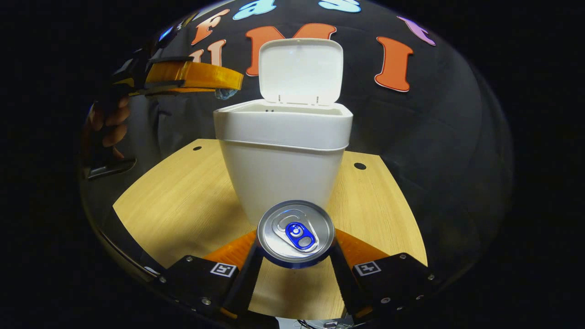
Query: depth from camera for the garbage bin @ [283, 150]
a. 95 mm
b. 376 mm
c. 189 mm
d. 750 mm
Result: c
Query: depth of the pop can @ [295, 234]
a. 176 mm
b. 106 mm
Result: b
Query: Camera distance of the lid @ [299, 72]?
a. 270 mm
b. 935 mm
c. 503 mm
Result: a
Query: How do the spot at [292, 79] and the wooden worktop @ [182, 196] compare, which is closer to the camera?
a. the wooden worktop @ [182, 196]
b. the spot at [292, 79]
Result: b
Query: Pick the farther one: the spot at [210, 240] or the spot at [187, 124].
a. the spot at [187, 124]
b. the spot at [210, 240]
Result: a
